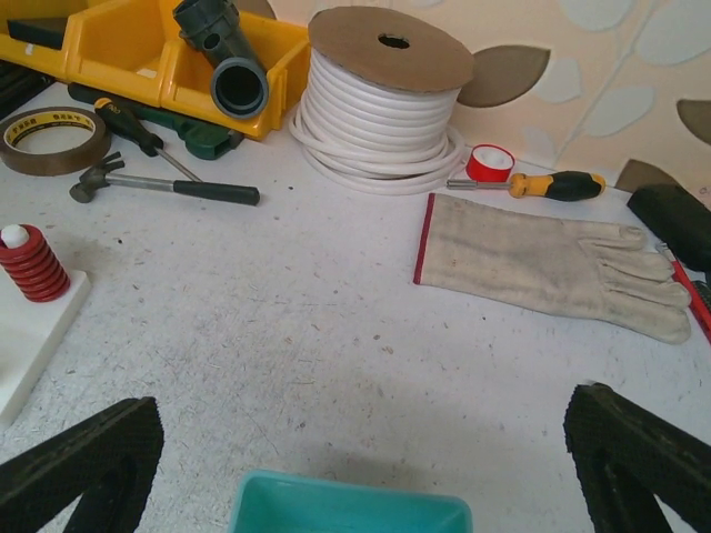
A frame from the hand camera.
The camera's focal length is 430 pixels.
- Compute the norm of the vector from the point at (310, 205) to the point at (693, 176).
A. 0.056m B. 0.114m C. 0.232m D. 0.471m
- D.
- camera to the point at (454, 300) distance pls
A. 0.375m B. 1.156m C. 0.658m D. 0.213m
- A.
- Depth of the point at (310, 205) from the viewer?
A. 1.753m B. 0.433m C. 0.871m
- B.
